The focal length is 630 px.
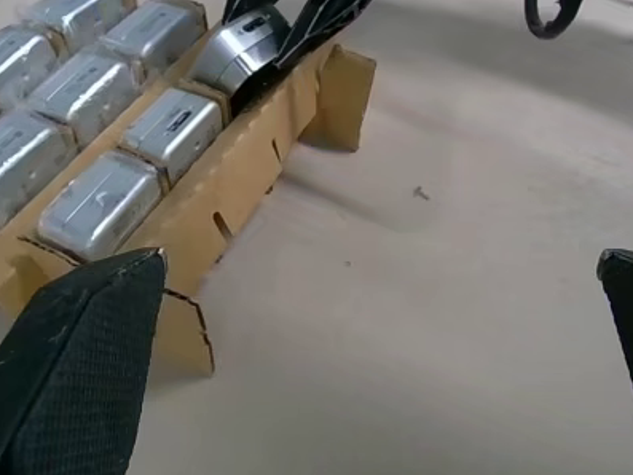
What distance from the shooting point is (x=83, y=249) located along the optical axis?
208 mm

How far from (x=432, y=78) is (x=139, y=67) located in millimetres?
150

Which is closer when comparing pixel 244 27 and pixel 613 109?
pixel 244 27

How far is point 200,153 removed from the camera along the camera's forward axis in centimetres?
24.8

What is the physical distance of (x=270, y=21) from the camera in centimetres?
25.9

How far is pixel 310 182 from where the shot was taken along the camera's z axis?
0.28m

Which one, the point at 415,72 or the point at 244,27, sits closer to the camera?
the point at 244,27

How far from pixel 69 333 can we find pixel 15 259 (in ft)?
0.54

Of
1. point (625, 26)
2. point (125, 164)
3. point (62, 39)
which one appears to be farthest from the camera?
point (625, 26)

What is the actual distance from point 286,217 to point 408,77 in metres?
0.11

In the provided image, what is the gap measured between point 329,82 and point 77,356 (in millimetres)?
229

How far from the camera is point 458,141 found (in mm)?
302

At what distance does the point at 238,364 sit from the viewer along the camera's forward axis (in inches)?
9.05

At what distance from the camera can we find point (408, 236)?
266 mm

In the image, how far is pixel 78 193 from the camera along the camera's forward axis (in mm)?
219

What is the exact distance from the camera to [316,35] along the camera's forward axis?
249 millimetres

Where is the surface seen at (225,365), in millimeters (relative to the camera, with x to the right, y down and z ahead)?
(-33, 46, 230)

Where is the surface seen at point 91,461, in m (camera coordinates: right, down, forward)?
(-0.026, 0.026, 0.072)

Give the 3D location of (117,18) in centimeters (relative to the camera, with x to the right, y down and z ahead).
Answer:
(-9.5, -10.5, 29.9)

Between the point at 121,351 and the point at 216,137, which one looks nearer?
the point at 121,351

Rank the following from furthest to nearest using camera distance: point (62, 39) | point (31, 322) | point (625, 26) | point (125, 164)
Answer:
point (625, 26) → point (62, 39) → point (125, 164) → point (31, 322)

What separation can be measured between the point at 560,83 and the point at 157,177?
0.720 feet

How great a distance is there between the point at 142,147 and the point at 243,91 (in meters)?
0.05
